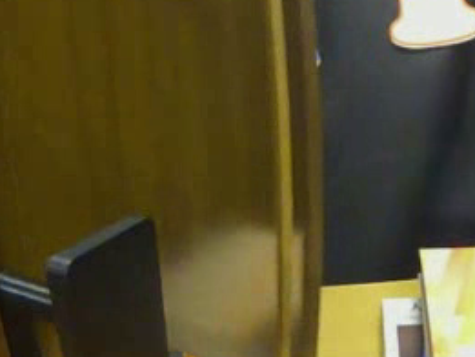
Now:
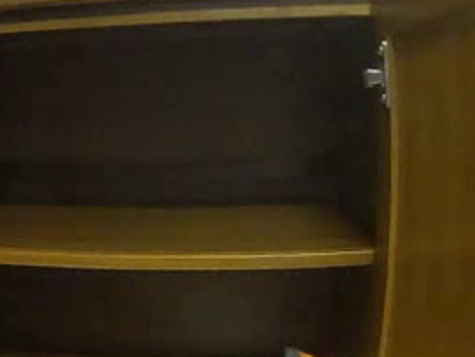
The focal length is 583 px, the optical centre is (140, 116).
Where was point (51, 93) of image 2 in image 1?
out of view
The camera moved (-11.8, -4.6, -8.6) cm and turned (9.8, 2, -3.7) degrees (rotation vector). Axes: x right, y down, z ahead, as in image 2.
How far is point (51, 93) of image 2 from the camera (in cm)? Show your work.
Same point in image 1: out of view, so can't triangulate
Depth by eye ≈ 87.8 cm
